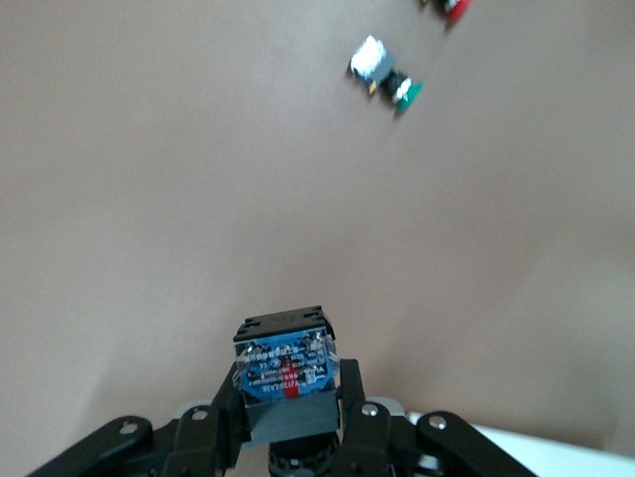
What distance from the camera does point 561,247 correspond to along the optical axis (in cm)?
48.8

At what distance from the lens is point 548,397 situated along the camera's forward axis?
20.91 inches

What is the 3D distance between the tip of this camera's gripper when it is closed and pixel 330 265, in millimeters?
308

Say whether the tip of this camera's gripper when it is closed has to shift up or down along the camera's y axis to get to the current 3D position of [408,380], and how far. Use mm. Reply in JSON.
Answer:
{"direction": "down", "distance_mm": 126}

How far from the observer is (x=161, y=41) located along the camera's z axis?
1.328 ft

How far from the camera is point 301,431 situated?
13.8 cm

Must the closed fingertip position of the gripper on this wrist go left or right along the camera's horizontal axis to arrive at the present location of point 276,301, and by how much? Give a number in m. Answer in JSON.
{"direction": "left", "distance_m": 0.043}

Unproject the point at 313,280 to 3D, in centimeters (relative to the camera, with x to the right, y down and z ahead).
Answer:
(-0.8, 5.0, 47.2)

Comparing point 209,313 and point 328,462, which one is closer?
point 328,462

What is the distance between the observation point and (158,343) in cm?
47.4

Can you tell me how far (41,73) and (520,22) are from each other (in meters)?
0.53

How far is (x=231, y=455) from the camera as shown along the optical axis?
0.12 m

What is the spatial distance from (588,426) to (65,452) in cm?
67.3

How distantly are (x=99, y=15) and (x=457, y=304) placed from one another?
0.52m

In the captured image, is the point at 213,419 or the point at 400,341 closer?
the point at 213,419

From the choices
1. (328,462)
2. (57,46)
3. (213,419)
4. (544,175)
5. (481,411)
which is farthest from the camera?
(481,411)

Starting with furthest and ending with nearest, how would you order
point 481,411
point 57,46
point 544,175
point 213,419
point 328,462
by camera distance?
point 481,411 > point 544,175 > point 57,46 > point 328,462 > point 213,419

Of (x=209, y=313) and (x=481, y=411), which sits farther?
(x=481, y=411)

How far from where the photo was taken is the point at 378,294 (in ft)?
1.58

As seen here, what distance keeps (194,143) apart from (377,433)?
1.293 feet

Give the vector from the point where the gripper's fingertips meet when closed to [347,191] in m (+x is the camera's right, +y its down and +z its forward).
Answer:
(0.044, -0.117, 0.289)

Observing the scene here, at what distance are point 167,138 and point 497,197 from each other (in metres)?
0.39

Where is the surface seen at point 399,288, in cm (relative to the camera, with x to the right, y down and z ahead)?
(10.0, 6.1, 48.2)

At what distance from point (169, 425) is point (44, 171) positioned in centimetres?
42.2

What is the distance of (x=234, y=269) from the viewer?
0.46 m

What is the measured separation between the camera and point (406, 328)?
1.620ft

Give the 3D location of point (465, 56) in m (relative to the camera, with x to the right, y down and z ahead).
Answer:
(0.165, -0.208, 0.431)
